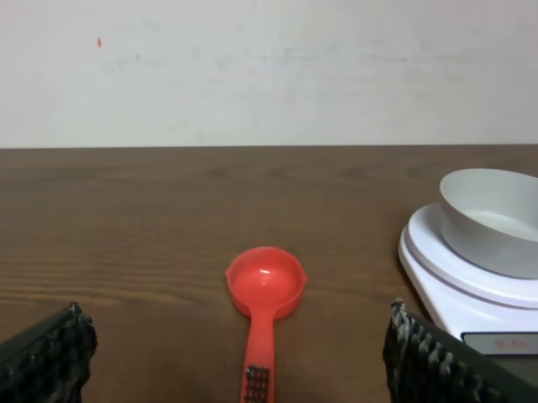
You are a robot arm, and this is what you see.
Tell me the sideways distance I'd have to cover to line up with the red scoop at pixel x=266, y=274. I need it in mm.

Should be 21 mm to the right.

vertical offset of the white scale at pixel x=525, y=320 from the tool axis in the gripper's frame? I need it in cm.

Go 12.8 cm down.

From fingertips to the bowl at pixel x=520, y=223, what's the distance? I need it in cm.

36.6 cm away.

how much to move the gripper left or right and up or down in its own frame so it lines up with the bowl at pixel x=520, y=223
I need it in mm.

Move the gripper 266 mm to the right and 98 mm down.

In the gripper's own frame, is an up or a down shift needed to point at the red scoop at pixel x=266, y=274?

Go down.

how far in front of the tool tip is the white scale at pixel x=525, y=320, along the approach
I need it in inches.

Estimated 5.3 in.

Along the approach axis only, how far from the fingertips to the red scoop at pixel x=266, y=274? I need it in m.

Approx. 0.196 m.

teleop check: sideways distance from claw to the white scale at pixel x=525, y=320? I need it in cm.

Close to 21.3 cm to the right.

